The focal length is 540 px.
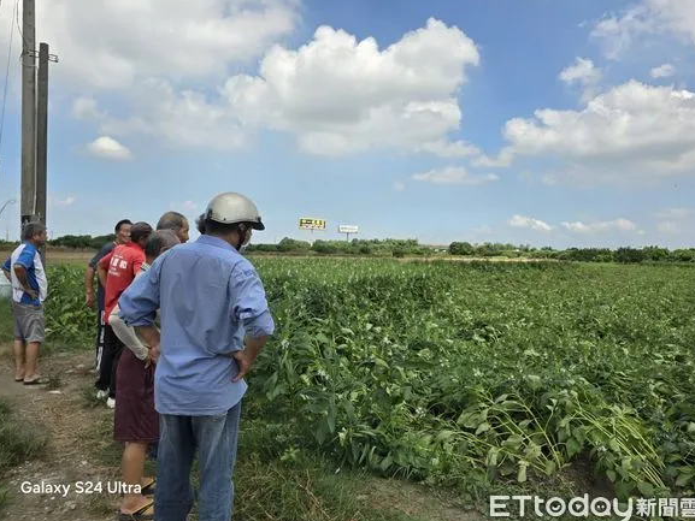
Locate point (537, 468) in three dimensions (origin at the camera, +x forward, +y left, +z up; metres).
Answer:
(4.01, -1.41, -1.54)

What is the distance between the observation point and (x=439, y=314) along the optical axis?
1033 centimetres

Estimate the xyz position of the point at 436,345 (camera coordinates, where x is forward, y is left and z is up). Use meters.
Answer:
(6.64, -1.09, -1.05)

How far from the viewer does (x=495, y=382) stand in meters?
4.78

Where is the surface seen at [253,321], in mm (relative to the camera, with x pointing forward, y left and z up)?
(2528, 438, -287)

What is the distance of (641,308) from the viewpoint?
1288cm

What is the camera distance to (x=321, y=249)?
3428 cm

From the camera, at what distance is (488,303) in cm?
1225

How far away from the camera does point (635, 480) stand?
3.76 m

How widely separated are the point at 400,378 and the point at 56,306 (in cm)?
754

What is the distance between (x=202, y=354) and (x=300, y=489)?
4.29 ft

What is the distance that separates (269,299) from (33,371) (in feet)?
9.51

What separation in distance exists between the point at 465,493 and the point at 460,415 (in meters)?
0.93

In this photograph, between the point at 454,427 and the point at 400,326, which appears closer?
the point at 454,427

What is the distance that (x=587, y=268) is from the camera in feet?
100

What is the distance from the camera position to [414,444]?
13.1 ft

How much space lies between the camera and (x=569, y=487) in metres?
3.85

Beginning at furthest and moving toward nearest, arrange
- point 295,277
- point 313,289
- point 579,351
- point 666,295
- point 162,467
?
point 666,295 → point 295,277 → point 313,289 → point 579,351 → point 162,467

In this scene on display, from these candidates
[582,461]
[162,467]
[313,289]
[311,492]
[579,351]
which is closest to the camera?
[162,467]

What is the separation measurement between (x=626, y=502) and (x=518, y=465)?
0.72m

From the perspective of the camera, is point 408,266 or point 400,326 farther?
point 408,266

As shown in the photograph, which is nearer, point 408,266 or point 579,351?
point 579,351

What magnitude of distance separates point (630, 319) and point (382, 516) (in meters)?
8.54
